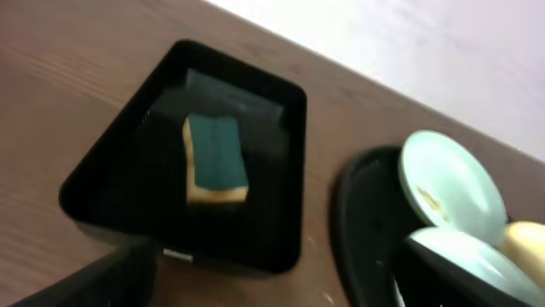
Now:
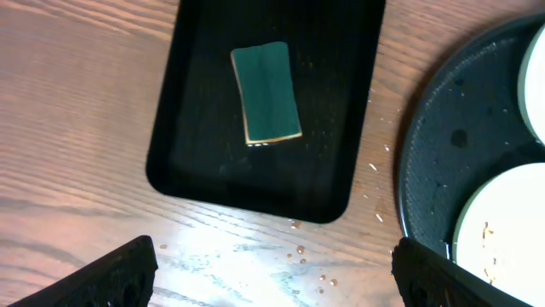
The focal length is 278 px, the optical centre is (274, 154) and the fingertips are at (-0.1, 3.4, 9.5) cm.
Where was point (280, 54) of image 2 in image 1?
[231, 125]
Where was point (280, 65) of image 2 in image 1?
[230, 133]
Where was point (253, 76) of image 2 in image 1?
[205, 135]
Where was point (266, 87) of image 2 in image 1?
[217, 145]
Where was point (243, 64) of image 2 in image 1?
[197, 126]
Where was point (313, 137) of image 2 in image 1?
[255, 209]
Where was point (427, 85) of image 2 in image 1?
[340, 186]
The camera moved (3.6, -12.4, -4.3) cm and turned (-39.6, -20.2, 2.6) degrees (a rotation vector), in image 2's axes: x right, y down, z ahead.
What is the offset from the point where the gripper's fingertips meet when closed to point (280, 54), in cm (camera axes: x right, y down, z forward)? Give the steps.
In image 1: (231, 125)
Lens distortion: small
Without the rotation = (231, 125) rotated by (39.6, 20.2, -2.6) degrees = (330, -133)
Parallax in y = -133 - 54 = -187 px
Pixels from centre = -133 - 154 = -287 px
Depth = (focal length * move down - pixels from centre * move ahead) / parallax = (278 * (-12.4) - (-287) * (-4.3)) / (-187) = (-3447.2 - 1234.1) / (-187) = -4681.3 / (-187) = 25.0 cm
Right of the camera = (x - centre x) * depth / focal length = (280 - 274) * 25.0 / 278 = 0.5 cm
Down from the camera = (y - centre y) * depth / focal length = (54 - 154) * 25.0 / 278 = -9.0 cm
From the fingertips = (right, down, depth) - fingertips = (0.5, -9.0, 25.0) - (-0.1, 3.4, 9.5) = (0.6, -12.4, 15.5) cm
Between the fingers? no
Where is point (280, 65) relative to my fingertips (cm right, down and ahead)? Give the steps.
In image 1: (230, 133)
Lens distortion: small
Without the rotation = (230, 133) rotated by (39.6, 20.2, -2.6) degrees = (329, -117)
Parallax in y = -117 - 65 = -182 px
Pixels from centre = -117 - 154 = -271 px
Depth = (focal length * move down - pixels from centre * move ahead) / parallax = (278 * (-12.4) - (-271) * (-4.3)) / (-182) = (-3447.2 - 1165.3) / (-182) = -4612.5 / (-182) = 25.3 cm
Right of the camera = (x - centre x) * depth / focal length = (280 - 274) * 25.3 / 278 = 0.5 cm
Down from the camera = (y - centre y) * depth / focal length = (65 - 154) * 25.3 / 278 = -8.1 cm
From the fingertips = (right, down, depth) - fingertips = (0.5, -8.1, 25.3) - (-0.1, 3.4, 9.5) = (0.6, -11.5, 15.8) cm
Between the fingers? no
